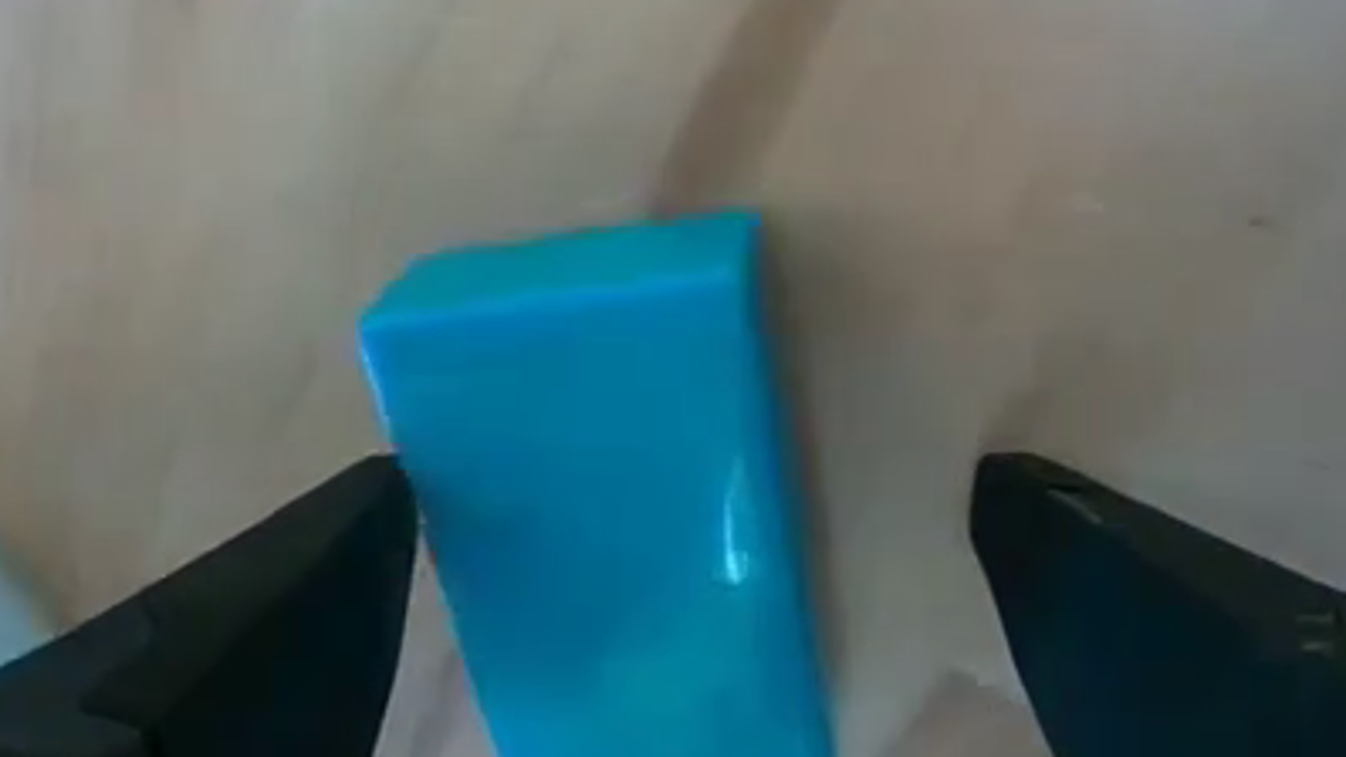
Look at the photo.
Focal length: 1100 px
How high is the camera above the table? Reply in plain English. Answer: It's 3.6 inches up.
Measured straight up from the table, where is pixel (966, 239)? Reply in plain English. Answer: It's 0.0 inches up.
